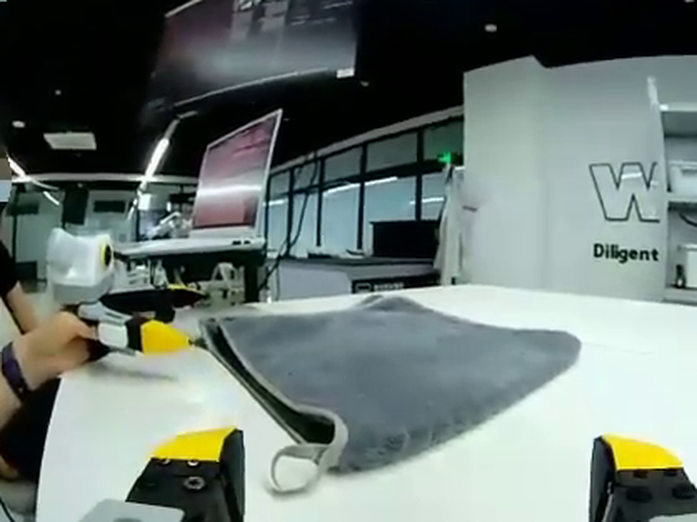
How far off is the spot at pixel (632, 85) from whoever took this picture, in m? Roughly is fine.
I'd estimate 1.85 metres.

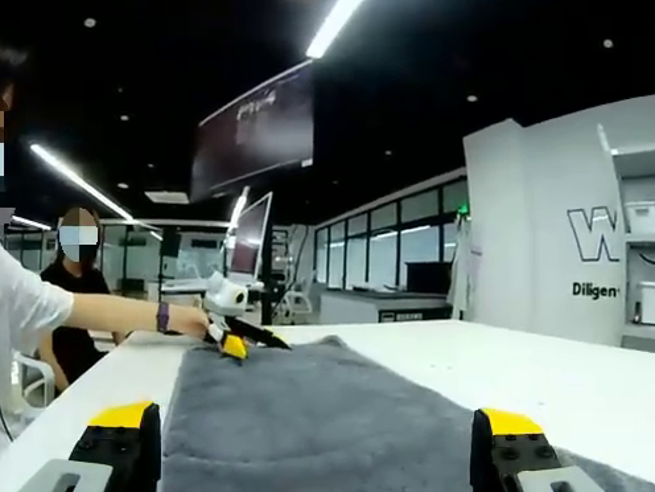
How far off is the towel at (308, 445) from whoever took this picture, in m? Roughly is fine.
I'd estimate 0.20 metres.

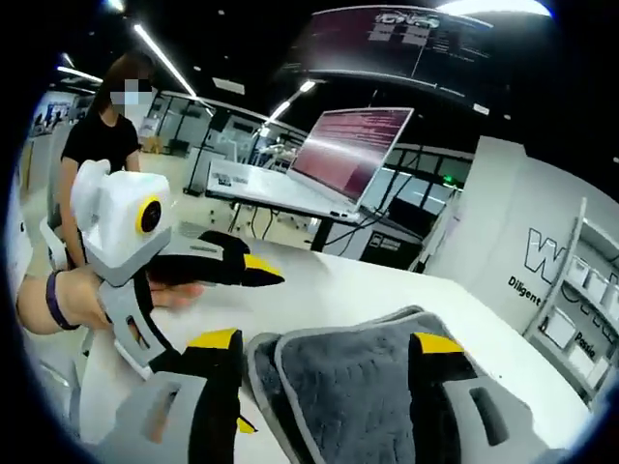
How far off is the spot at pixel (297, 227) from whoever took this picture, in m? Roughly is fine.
I'd estimate 3.43 metres.

